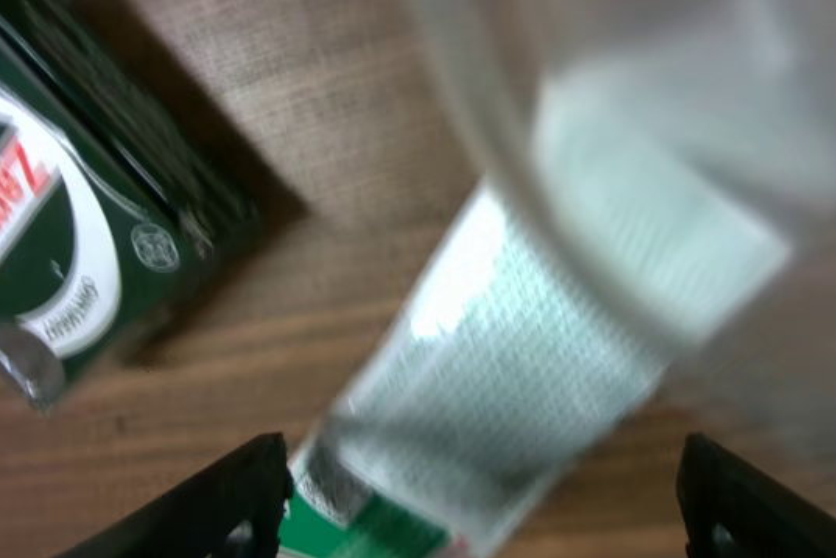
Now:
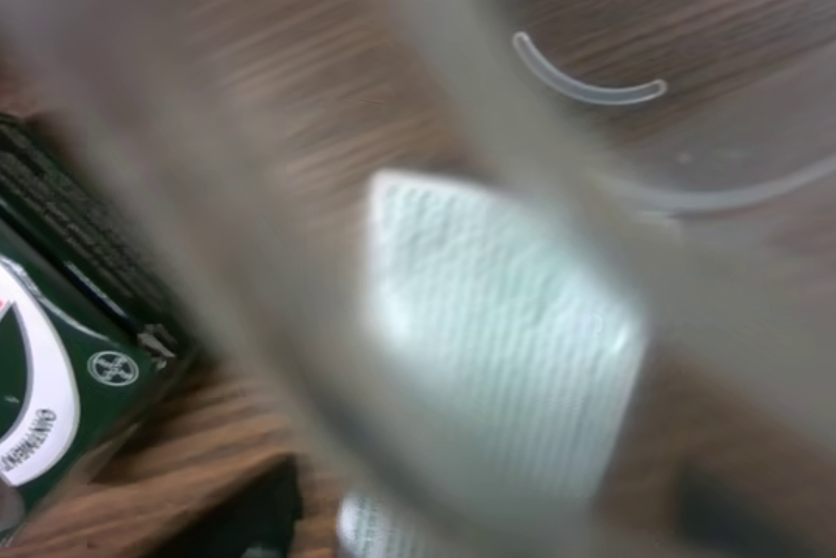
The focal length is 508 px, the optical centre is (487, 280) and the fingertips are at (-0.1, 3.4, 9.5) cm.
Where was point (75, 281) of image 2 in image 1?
[122, 160]
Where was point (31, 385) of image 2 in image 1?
[77, 256]
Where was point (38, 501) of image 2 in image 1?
[78, 372]
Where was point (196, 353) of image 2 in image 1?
[228, 248]
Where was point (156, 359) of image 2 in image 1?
[196, 246]
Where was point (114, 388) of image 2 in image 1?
[154, 270]
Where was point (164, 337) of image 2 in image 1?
[203, 225]
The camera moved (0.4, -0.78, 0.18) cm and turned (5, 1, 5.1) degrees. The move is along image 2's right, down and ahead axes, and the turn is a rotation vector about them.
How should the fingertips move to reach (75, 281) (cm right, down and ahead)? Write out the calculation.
Match in image 1: (122, 160)
Lens distortion: small
Without the rotation = (122, 160) rotated by (-5, -1, -5.1) degrees = (106, 238)
Disparity in y = 238 - 281 = -43 px
Pixels from centre = 238 - 280 = -42 px
Depth = (focal length * move down - pixels from centre * move ahead) / disparity = (508 * (-0.78) - (-42) * 0.18) / (-43) = (-396.24 - (-7.56)) / (-43) = -388.68 / (-43) = 9.0 cm
Right of the camera = (x - centre x) * depth / focal length = (75 - 487) * 9.0 / 508 = -7.3 cm
Down from the camera = (y - centre y) * depth / focal length = (281 - 280) * 9.0 / 508 = 0.0 cm
Offset = (right, down, depth) - fingertips = (-7.3, 0.0, 9.0) - (-0.1, 3.4, 9.5) = (-7.2, -3.4, -0.5) cm
Would closing now pinch that exact spot? no
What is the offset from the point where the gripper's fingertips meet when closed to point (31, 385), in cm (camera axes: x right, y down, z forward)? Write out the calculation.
Match in image 1: (77, 256)
Lens distortion: small
Without the rotation = (77, 256) rotated by (-5, -1, -5.1) degrees = (62, 338)
Disparity in y = 338 - 385 = -47 px
Pixels from centre = 338 - 280 = 58 px
Depth = (focal length * move down - pixels from centre * move ahead) / disparity = (508 * (-0.78) - 58 * 0.18) / (-47) = (-396.24 - 10.44) / (-47) = -406.68 / (-47) = 8.7 cm
Right of the camera = (x - centre x) * depth / focal length = (31 - 487) * 8.7 / 508 = -7.8 cm
Down from the camera = (y - centre y) * depth / focal length = (385 - 280) * 8.7 / 508 = 1.8 cm
Offset = (right, down, depth) - fingertips = (-7.8, 1.8, 8.7) - (-0.1, 3.4, 9.5) = (-7.7, -1.6, -0.8) cm
Would closing now pinch that exact spot? no
